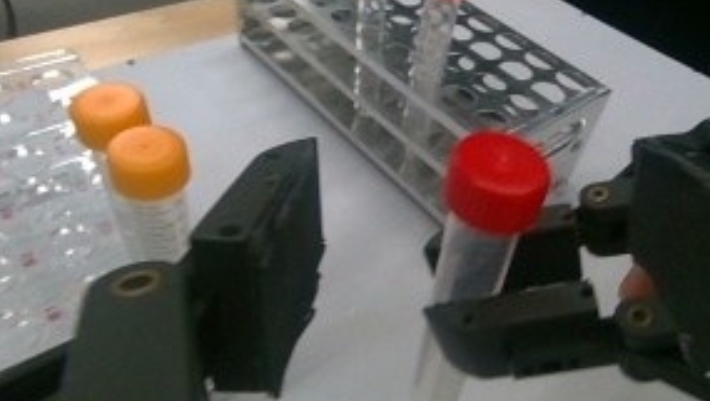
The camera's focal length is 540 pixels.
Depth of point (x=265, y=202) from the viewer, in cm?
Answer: The depth is 8 centimeters.
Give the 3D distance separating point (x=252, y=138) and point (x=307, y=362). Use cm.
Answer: Somewhere around 15 centimeters.
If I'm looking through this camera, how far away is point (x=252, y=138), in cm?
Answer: Point (x=252, y=138) sits about 35 centimeters away.
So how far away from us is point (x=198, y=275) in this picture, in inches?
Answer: Roughly 3 inches.
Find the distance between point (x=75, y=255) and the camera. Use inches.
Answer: I'd say 8 inches.
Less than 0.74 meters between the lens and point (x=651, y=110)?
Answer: yes
